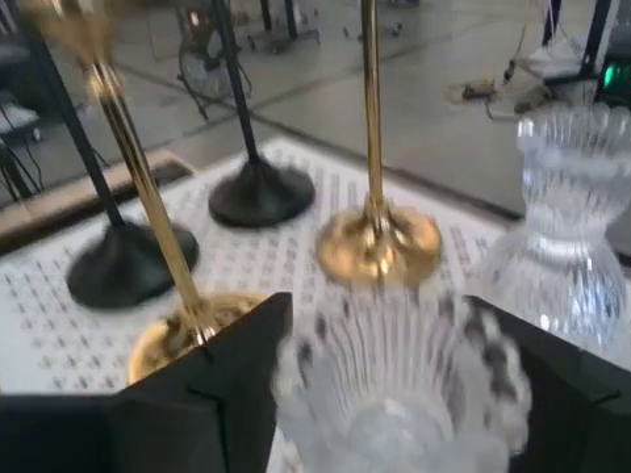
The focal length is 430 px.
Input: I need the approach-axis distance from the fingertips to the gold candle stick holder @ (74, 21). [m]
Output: 0.017 meters
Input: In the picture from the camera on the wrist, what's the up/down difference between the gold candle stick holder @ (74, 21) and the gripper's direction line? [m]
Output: Up 0.069 meters
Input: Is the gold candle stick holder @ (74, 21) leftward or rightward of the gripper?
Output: Left
